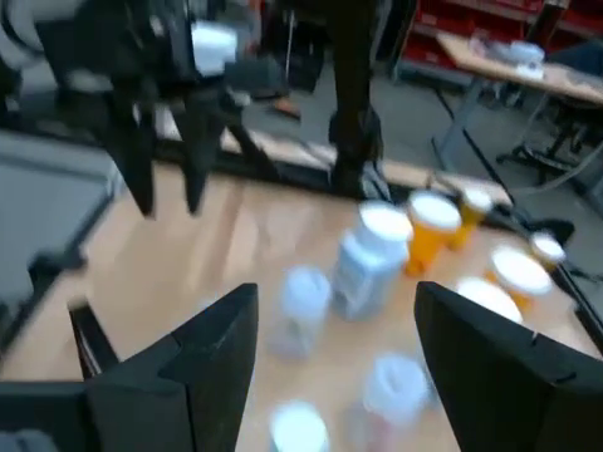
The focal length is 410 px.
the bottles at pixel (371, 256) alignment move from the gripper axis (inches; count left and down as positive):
-1.7, 2.6
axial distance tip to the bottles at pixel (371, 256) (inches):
6.6
